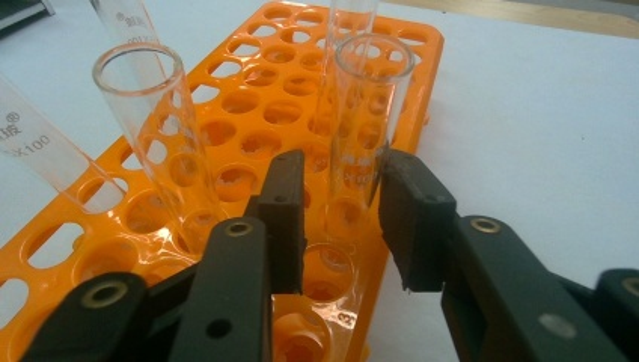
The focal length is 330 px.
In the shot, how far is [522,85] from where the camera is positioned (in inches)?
9.61

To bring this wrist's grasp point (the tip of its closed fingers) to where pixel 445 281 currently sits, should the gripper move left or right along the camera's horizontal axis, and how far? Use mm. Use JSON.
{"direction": "right", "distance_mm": 21}

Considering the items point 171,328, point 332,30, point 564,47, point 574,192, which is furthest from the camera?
point 564,47

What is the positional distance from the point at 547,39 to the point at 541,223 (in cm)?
20.0

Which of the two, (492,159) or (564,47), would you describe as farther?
(564,47)

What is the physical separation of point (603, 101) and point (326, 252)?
0.807 ft

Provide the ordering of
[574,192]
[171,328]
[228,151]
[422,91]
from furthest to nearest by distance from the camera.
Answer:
[574,192]
[422,91]
[228,151]
[171,328]

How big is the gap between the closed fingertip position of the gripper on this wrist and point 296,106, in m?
0.06

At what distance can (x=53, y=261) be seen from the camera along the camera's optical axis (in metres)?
0.16

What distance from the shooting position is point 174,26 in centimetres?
30.7

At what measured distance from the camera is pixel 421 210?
73 millimetres

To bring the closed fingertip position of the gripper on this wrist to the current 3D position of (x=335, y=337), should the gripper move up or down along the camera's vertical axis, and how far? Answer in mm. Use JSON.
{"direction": "down", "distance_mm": 37}

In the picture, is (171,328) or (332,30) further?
(332,30)

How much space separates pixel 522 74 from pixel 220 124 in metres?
0.23

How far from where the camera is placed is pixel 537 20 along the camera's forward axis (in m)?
0.34

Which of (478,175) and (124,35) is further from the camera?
(478,175)

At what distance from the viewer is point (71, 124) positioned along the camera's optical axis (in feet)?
0.73

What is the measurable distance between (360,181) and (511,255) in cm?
3.8

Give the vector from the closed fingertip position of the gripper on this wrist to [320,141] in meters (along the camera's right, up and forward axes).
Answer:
(-0.008, 0.024, 0.028)

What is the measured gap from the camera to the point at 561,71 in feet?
0.83

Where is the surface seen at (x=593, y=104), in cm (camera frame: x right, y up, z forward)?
(19.2, 5.3, 22.8)

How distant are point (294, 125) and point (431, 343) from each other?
0.11 m

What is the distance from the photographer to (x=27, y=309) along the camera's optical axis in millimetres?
97

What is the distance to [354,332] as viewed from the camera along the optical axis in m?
0.09

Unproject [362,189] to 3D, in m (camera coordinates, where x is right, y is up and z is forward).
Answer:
(0.012, -0.002, 0.088)

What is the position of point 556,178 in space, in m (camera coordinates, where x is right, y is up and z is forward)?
(0.138, 0.001, 0.188)
